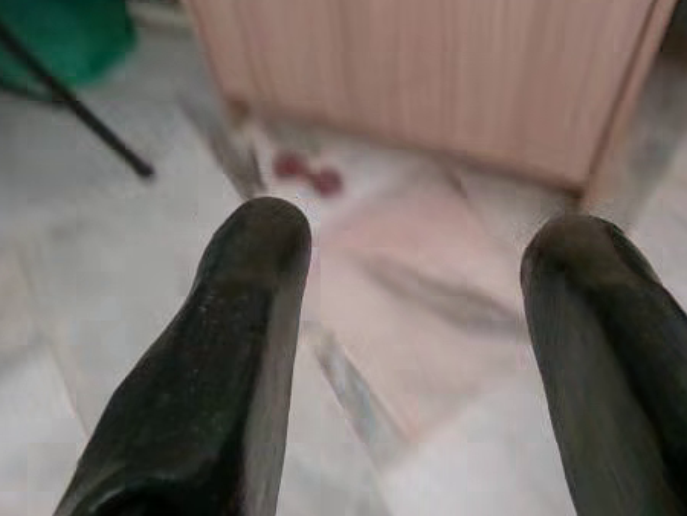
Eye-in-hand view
[request] How far away from the viewer does the spot at column 393, row 241 sit in millimetres?
[reply] 887
[request] the depth at the spot at column 342, row 185 in millimetres?
[reply] 945
[request] How much further away from here is the spot at column 240, row 162 than the spot at column 344, row 382 in millimetres?
[reply] 199
